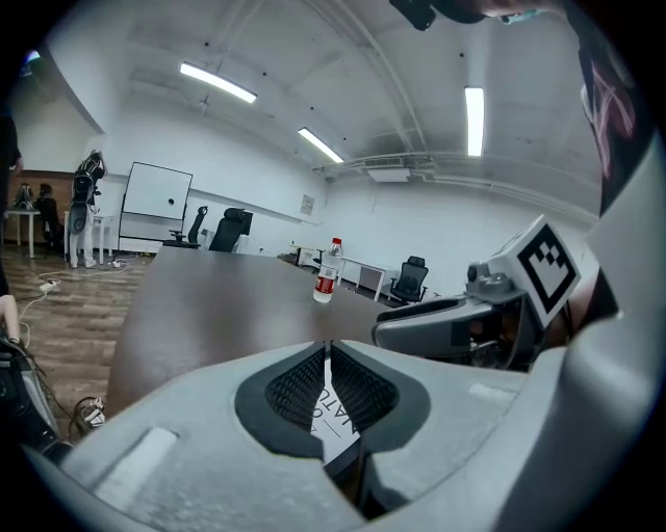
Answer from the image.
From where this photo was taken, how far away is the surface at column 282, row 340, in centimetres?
28.8 cm.
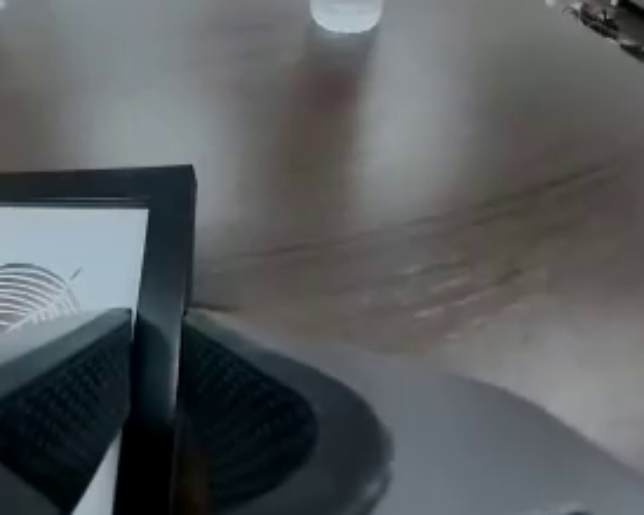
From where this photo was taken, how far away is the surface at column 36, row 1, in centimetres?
38.2 cm.
